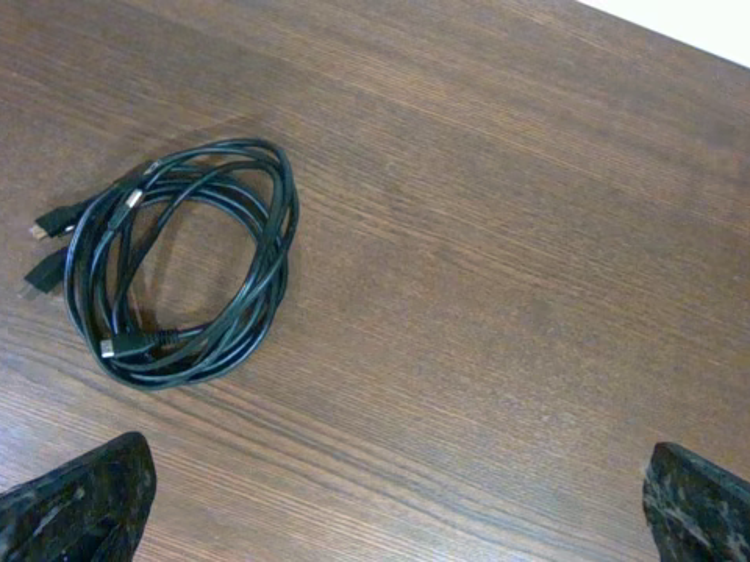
Must the end effector translate rightward to align with the small connector at pixel (44, 275)?
[a] No
[b] Yes

[a] No

How far forward, along the gripper's axis, is the small connector at pixel (44, 275) from the tips of the jaws?
[a] 22.6 cm
[b] 42.7 cm
[c] 12.0 cm

[a] 22.6 cm

